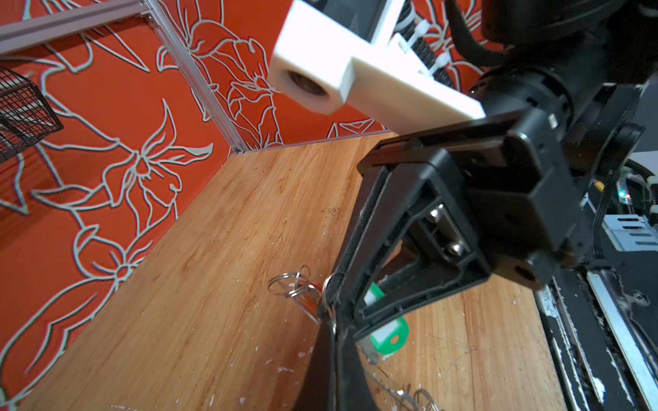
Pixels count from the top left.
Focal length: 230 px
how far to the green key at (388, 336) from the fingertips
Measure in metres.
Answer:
Approximately 0.044 m.
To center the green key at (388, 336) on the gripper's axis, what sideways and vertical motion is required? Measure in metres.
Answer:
Right by 0.029 m, then down by 0.029 m.
